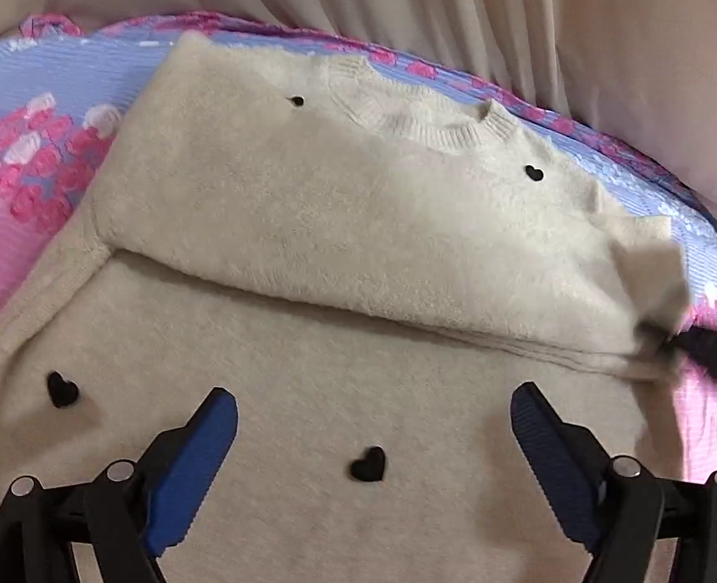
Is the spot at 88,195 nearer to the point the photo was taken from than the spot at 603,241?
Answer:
yes
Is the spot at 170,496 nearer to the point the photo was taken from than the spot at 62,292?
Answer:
yes
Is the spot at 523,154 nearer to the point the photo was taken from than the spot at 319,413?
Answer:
no
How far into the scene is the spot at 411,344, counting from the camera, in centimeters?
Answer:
20.9 cm
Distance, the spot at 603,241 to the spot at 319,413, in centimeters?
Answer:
27.9 cm
